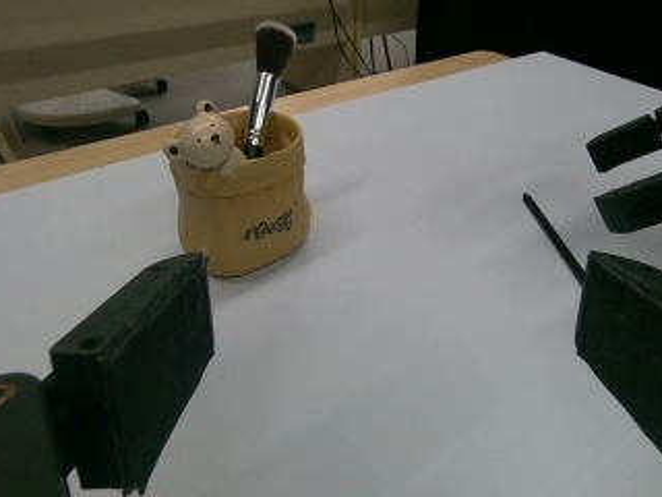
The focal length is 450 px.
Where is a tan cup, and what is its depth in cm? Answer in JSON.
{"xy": [245, 212], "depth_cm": 25.4}
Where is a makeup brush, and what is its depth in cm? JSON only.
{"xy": [276, 36], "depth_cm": 27.4}
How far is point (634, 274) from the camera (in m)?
0.079
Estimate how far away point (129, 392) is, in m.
0.066
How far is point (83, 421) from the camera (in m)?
0.064
